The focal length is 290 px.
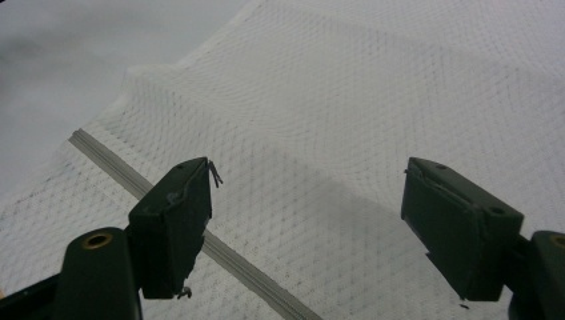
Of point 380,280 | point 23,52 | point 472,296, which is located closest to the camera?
point 472,296

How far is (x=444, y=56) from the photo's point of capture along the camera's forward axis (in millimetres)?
223

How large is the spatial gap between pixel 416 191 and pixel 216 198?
4.75 inches

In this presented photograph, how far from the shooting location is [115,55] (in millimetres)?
275

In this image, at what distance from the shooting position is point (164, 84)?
0.23 metres

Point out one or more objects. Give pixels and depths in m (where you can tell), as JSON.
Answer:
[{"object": "mesh cloth", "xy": [373, 94]}, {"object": "zip strip", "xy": [112, 163], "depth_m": 0.202}]

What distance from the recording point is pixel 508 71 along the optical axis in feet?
0.68

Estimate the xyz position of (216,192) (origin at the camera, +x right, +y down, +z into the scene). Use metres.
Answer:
(-0.041, 0.021, 0.180)

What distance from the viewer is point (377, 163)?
0.18 meters

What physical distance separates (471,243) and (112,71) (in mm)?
296

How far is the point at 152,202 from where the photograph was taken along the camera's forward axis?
0.239 feet

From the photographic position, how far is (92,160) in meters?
0.20

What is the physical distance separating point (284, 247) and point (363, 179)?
0.201 feet

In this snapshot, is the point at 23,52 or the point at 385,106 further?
the point at 23,52

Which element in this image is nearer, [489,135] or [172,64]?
[489,135]

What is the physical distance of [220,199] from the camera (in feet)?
0.58

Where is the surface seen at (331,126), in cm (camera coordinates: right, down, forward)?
(3.4, -2.3, 20.2)

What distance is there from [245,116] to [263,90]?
31mm
